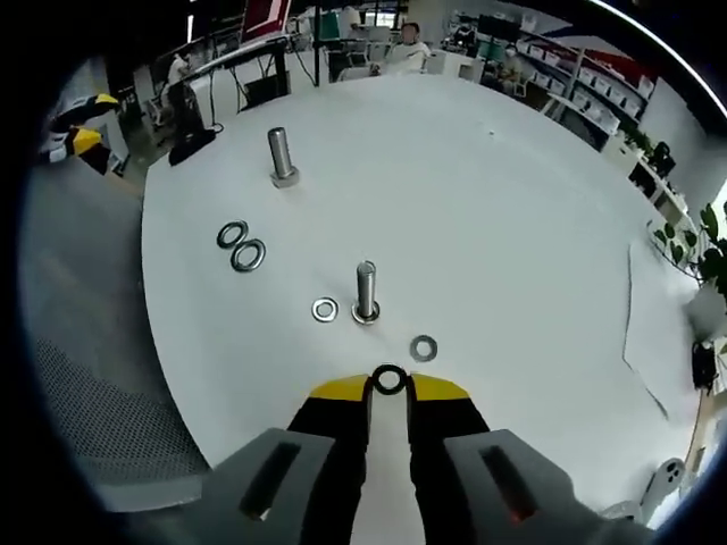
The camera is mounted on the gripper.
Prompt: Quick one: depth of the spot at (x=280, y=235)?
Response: 207 millimetres.

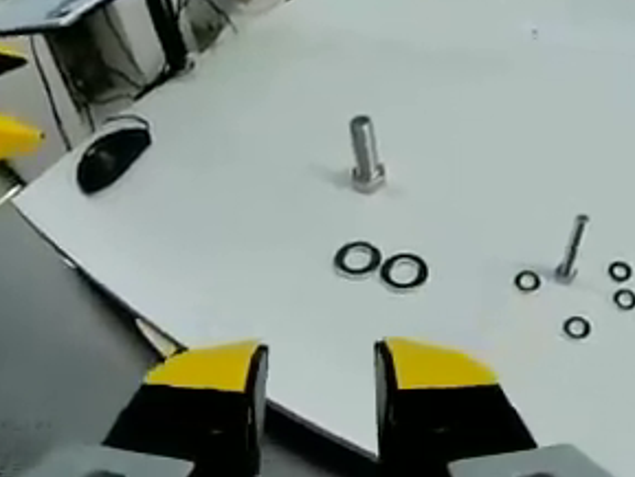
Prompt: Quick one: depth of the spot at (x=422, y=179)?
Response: 412 millimetres.

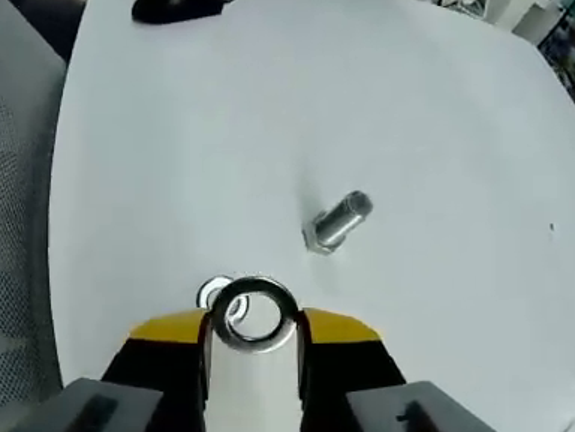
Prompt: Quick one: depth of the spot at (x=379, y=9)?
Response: 430 millimetres.

